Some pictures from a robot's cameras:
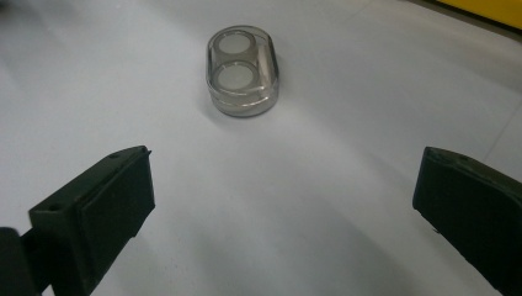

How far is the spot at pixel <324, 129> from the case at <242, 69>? 56 millimetres
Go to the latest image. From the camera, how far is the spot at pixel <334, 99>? 158 millimetres
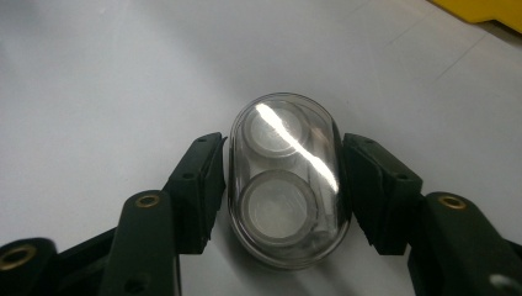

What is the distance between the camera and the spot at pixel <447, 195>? 68 millimetres
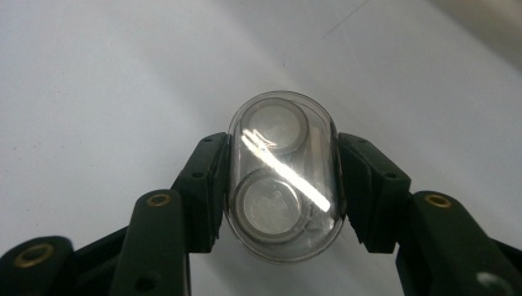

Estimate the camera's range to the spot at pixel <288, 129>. 88 millimetres
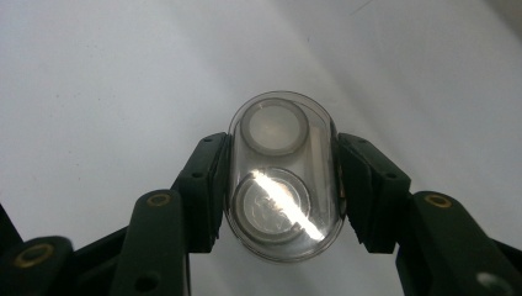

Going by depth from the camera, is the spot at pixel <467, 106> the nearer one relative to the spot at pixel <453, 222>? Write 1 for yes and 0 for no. 0
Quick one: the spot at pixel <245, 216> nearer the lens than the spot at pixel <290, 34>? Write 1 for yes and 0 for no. 1
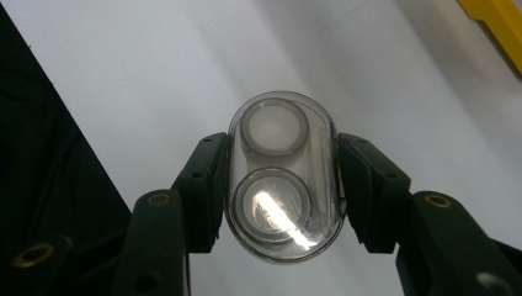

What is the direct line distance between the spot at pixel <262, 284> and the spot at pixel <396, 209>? 176 millimetres
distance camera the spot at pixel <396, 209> 72 millimetres
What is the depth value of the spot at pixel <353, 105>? 220 millimetres
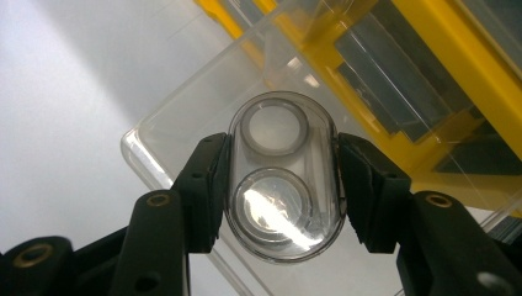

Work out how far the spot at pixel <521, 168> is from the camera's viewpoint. 115 millimetres
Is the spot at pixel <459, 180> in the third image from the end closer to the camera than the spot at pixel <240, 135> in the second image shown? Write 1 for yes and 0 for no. 0
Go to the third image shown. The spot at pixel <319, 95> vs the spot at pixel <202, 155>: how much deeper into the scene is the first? 57 millimetres
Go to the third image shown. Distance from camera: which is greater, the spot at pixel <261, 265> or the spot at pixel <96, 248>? the spot at pixel <261, 265>
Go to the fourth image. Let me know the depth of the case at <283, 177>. 80 millimetres
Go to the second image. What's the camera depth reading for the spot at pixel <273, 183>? 81 millimetres
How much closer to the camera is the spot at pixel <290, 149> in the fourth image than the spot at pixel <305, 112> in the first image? 69 millimetres
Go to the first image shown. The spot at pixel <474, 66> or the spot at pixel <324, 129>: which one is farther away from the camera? the spot at pixel <474, 66>
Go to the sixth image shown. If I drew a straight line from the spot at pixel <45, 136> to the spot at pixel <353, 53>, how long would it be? 311 millimetres
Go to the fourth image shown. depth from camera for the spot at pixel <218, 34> 149 millimetres
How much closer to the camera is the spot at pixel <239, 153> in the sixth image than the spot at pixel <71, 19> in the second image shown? 64 millimetres
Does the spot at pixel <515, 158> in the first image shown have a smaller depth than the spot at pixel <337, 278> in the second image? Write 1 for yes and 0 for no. 0
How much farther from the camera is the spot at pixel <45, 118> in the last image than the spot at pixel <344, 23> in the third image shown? 125 millimetres
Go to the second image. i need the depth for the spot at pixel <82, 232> 99 millimetres
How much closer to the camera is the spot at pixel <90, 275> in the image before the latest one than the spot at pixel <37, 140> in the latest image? 218 millimetres
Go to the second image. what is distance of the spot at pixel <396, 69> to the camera 135 millimetres
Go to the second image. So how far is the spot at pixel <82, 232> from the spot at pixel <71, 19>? 123 millimetres
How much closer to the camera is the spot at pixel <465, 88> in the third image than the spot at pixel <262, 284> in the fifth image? 70 millimetres
